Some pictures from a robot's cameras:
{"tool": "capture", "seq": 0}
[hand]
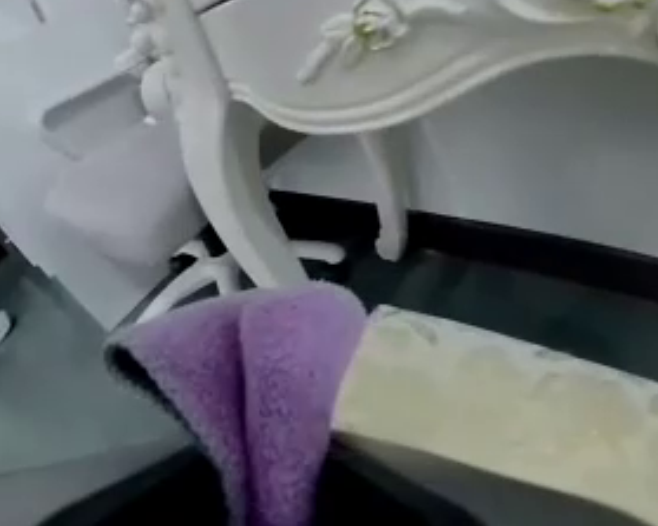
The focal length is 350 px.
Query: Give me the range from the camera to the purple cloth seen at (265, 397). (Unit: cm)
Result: Approximately 8.2 centimeters.
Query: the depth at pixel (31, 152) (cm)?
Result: About 59.8 centimeters.
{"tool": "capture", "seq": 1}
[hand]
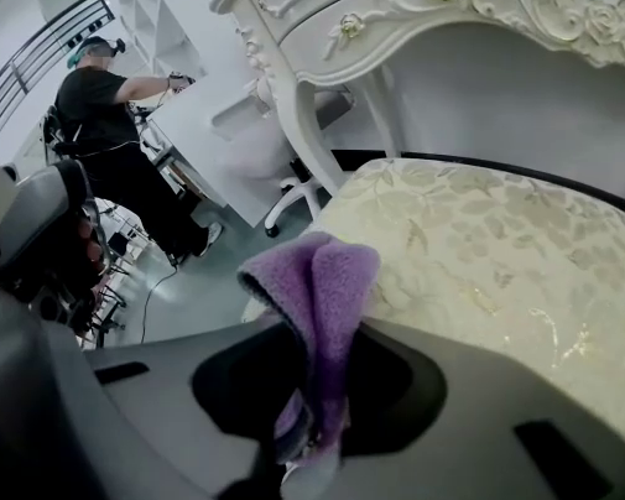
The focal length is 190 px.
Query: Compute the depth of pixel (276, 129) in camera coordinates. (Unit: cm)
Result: Its depth is about 46.4 centimeters.
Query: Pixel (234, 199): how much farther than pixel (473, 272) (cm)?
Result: by 79.7 centimeters
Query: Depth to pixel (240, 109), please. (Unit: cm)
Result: About 70.0 centimeters from the camera.
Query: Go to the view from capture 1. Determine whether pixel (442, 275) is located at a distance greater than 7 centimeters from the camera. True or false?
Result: True.
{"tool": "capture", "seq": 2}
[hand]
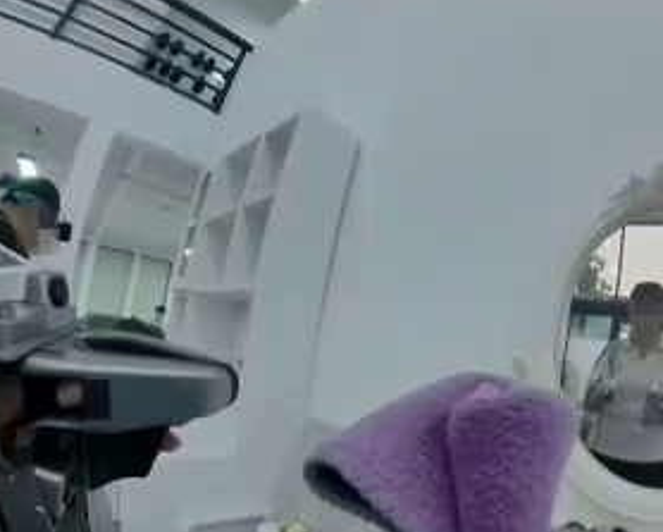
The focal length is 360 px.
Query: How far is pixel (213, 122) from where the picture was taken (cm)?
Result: Estimated at 364.9 centimeters.
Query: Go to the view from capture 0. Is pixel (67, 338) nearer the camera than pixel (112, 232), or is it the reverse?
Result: Pixel (112, 232), by the look of it.
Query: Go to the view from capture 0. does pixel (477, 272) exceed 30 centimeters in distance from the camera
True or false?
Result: True.
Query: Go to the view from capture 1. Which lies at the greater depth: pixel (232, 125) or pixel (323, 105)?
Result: Pixel (232, 125) is more distant.
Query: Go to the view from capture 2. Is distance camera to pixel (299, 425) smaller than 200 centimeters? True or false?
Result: True.
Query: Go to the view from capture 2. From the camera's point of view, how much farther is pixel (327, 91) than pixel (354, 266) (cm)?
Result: 66.6 centimeters behind.
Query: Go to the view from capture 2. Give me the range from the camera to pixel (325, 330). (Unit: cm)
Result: Around 125.4 centimeters.
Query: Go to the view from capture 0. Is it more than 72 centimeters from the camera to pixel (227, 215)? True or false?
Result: False.
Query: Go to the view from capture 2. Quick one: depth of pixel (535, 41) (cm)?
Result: 95.0 centimeters or so.
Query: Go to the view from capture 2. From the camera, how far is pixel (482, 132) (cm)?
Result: That's 97.3 centimeters.
